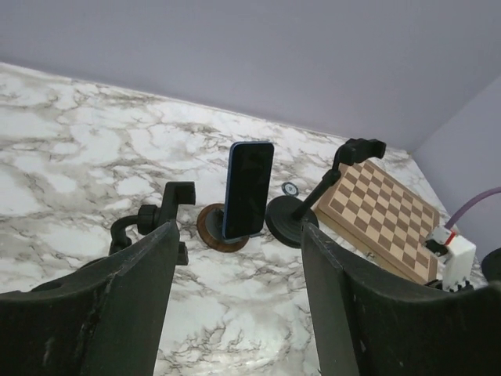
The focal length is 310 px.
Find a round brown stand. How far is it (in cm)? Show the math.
Position in the image: (211, 235)
Endpoints: (202, 209), (235, 251)
Span in the image = √((235 - 202)² + (251 - 209)²) = 53 px
True span ≈ 8.9 cm
Depth = focal length × true span / span in the image = 310 × 8.9 / 53 = 52.1 cm
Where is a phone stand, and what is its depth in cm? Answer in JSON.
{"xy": [287, 211], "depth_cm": 58.5}
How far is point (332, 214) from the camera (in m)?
0.622
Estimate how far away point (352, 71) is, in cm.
71.5
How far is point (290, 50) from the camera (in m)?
0.643
